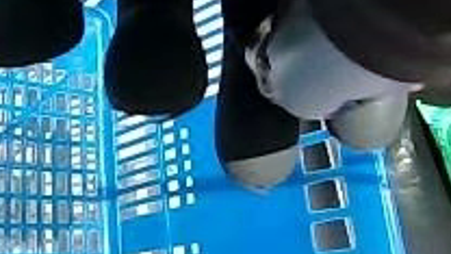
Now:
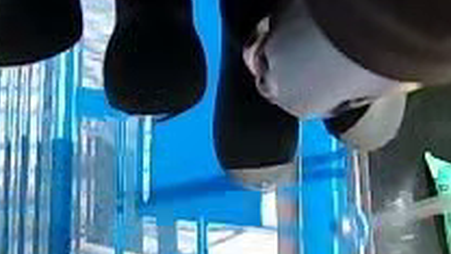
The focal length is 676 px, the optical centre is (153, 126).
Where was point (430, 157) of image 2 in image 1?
[423, 106]
